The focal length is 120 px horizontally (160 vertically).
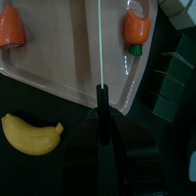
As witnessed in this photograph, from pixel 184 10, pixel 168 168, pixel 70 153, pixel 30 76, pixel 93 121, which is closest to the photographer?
pixel 70 153

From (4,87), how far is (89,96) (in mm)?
134

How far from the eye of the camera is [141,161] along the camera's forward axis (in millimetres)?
72

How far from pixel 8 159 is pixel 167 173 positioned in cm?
29.5

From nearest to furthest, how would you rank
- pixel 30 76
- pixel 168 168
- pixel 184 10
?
1. pixel 184 10
2. pixel 30 76
3. pixel 168 168

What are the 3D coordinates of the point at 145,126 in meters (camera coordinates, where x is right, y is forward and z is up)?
(0.085, 0.218, -0.040)

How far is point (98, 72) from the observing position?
19.7 centimetres

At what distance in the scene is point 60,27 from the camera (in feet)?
0.593

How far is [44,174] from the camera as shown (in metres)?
0.215

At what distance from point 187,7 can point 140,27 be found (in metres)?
0.065

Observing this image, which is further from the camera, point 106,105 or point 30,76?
point 30,76

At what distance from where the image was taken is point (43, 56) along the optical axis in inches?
7.26

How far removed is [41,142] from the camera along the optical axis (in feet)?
0.587

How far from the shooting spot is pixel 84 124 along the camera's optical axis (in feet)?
0.328

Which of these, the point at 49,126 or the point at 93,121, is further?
the point at 49,126

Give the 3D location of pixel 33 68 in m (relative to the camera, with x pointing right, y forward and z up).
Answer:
(-0.101, 0.185, 0.034)

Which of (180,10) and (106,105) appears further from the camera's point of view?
(180,10)

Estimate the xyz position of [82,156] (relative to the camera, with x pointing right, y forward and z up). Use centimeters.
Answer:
(-1.0, 7.2, -2.6)

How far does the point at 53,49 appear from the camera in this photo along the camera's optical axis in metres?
0.185

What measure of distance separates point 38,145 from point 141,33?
188mm

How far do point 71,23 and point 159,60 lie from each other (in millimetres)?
143

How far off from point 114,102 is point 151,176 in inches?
5.54

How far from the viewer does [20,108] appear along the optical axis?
0.194 metres
